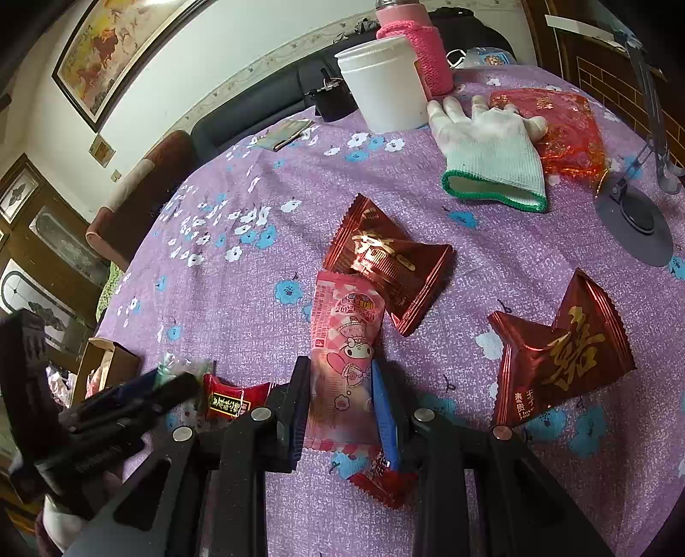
Question: Of the two, the spot at <444, 236> and the spot at <459, 402>, which one is farther back? Answer in JSON.
Answer: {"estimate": "spot at <444, 236>"}

Question: Which has the lower depth value, the spot at <510, 285> or the spot at <277, 402>? Answer in JSON.
Answer: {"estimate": "spot at <277, 402>"}

Question: For the log: distance between the spot at <510, 285> and the spot at <277, 402>? Give it in mm. Roughly is fine. Answer in JSON.
Answer: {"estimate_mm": 121}

Question: The spot at <394, 468> is how far from the camera? Give it in mm. Roughly is fine. Answer in JSON.
Answer: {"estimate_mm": 65}

Question: What's the z-distance of the spot at <255, 374> from the camera? Give it in mm. Roughly is fine. Answer in JSON.
Answer: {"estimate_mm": 157}

